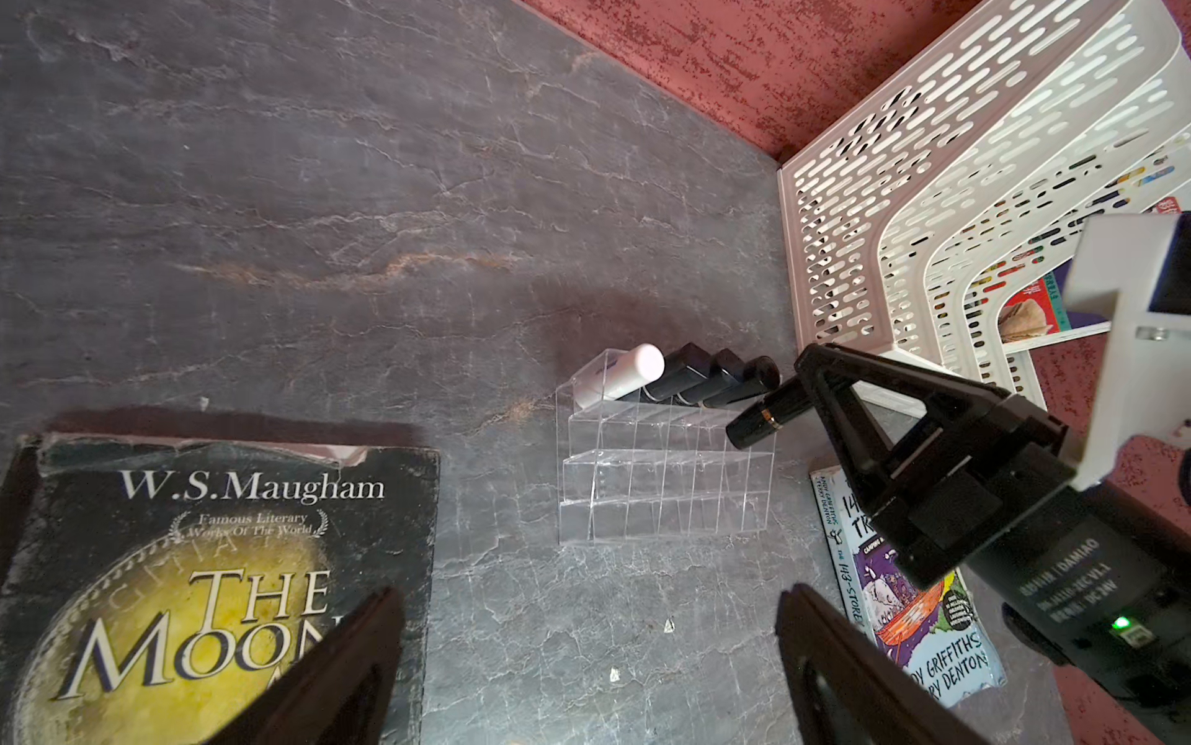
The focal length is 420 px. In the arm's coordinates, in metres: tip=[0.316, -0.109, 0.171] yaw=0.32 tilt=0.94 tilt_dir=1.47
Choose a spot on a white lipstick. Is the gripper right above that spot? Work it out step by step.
White lipstick: at (628, 374)
Going straight down, the gripper lands at: (446, 566)
Gap right in the image ≈ 0.061 m
Gap up in the image ≈ 0.085 m
Image right, in the arm's axes = (cos(yaw), sin(yaw)) = (cos(0.32), sin(0.32)) = (0.949, 0.315)
Image up, in the arm's axes = (-sin(yaw), cos(yaw)) = (-0.315, 0.949)
Move = gap right * image right + gap up * image up = 0.061 * (0.949, 0.315) + 0.085 * (-0.315, 0.949) = (0.031, 0.100) m
New position = tip + move = (0.316, -0.109) + (0.031, 0.100) = (0.347, -0.009) m
Length of the move = sqrt(0.031^2 + 0.100^2) = 0.105 m
Lined up (within 0.02 m)? 0.105 >= 0.02, so no
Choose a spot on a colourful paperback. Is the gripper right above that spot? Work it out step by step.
Colourful paperback: at (915, 612)
Going straight down, the gripper lands at: (446, 566)
Gap right in the image ≈ 0.401 m
Gap up in the image ≈ -0.045 m
Image right, in the arm's axes = (cos(yaw), sin(yaw)) = (cos(0.32), sin(0.32)) = (0.949, 0.315)
Image up, in the arm's axes = (-sin(yaw), cos(yaw)) = (-0.315, 0.949)
Move = gap right * image right + gap up * image up = 0.401 * (0.949, 0.315) + (-0.045) * (-0.315, 0.949) = (0.395, 0.084) m
New position = tip + move = (0.316, -0.109) + (0.395, 0.084) = (0.711, -0.025) m
Length of the move = sqrt(0.395^2 + 0.084^2) = 0.404 m
Lined up (within 0.02 m)? 0.404 >= 0.02, so no
